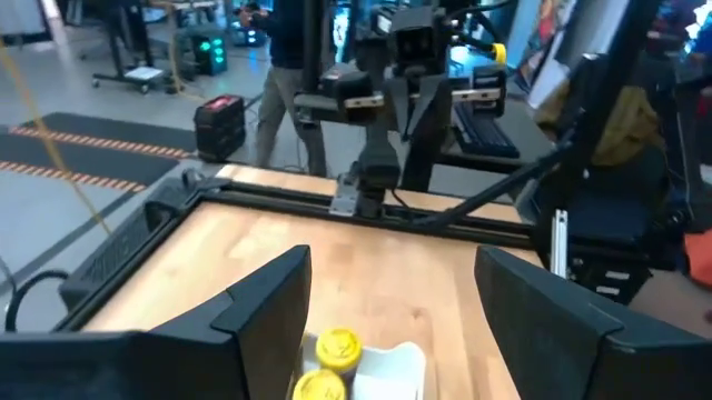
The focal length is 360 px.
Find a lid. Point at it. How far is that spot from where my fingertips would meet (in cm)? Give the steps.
Where the fingertips would meet: pixel (392, 266), depth ≈ 11.0 cm
Lid: pixel (339, 349), depth ≈ 37.6 cm
Forward = object depth − fingertip depth = 37.6 − 11.0 = 26.6 cm
Right of the fingertips ≈ -3.0 cm
Down from the fingertips ≈ 13.3 cm
Distance = √(forward² + right² + down²) = √(26.6² + (-3.0)² + 13.3²) = 29.9 cm
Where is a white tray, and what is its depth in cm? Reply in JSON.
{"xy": [389, 379], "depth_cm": 46.3}
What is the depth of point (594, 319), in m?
0.062
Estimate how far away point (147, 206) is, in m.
0.704
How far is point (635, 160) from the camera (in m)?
1.584
